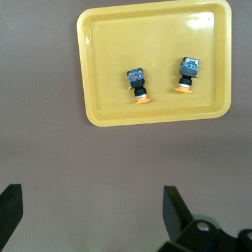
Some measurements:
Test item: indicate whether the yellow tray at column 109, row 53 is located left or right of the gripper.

right

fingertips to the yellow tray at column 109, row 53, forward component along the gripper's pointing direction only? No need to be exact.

0.41 m

